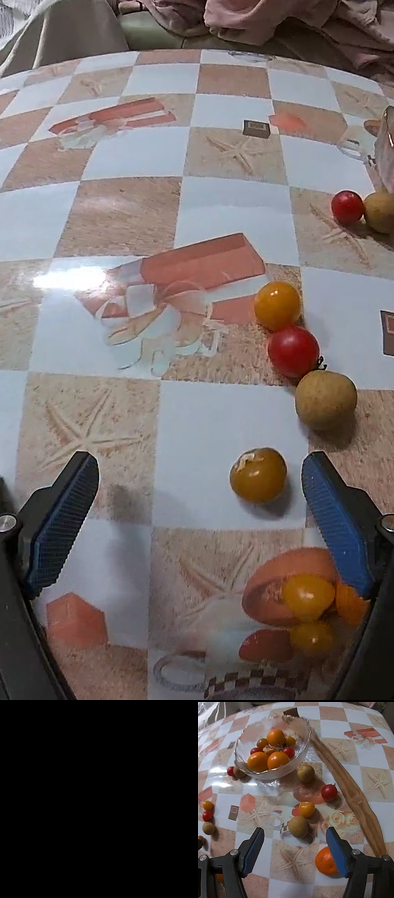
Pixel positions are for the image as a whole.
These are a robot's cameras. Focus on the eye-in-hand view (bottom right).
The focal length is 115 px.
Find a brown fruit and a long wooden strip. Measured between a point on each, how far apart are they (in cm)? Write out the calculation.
Brown fruit: at (298, 827), depth ≈ 13.5 cm
Long wooden strip: at (346, 788), depth ≈ 14.9 cm
Gap across the image ≈ 8.3 cm
Depth gap = 14.9 − 13.5 = 1.4 cm
Distance = √(gap across the image² + depth gap²) = √(8.3² + 1.4²) = 8.4 cm
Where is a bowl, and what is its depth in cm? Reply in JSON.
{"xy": [245, 747], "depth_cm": 17.7}
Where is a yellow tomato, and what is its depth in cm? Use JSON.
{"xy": [307, 809], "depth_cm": 14.2}
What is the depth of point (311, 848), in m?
0.14
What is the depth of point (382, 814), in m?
0.14
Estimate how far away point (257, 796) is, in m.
0.18
